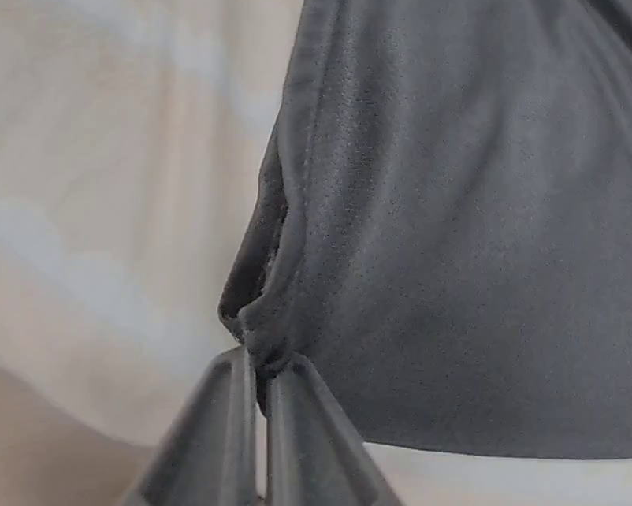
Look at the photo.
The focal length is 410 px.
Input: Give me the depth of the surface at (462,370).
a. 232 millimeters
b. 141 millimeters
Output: b.
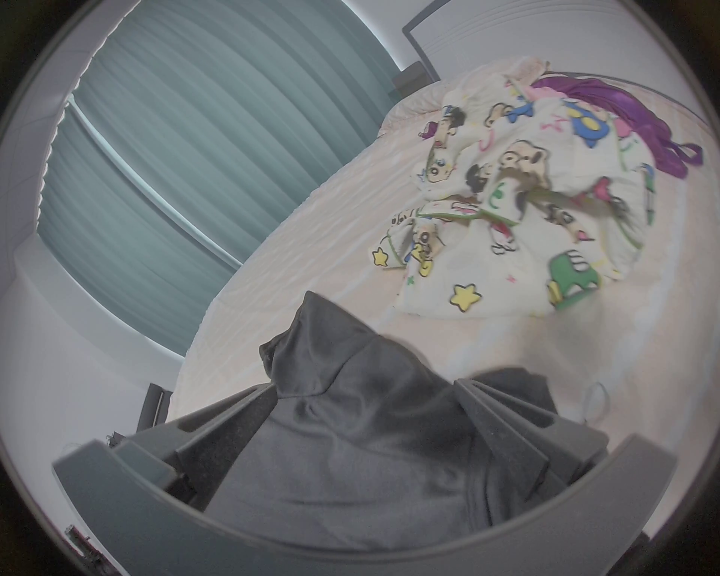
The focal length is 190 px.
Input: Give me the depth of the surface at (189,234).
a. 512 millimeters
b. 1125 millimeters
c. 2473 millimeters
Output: b.
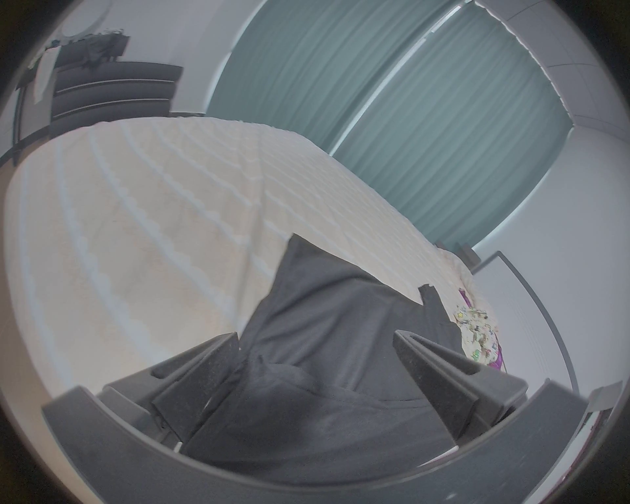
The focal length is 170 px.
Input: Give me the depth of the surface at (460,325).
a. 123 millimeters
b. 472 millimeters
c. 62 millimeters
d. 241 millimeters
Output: b.
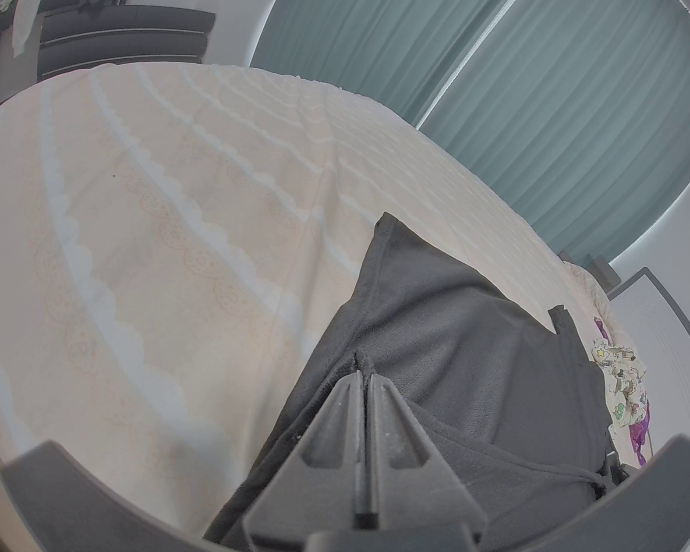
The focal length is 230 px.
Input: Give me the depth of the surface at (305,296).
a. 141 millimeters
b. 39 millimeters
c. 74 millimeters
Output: a.
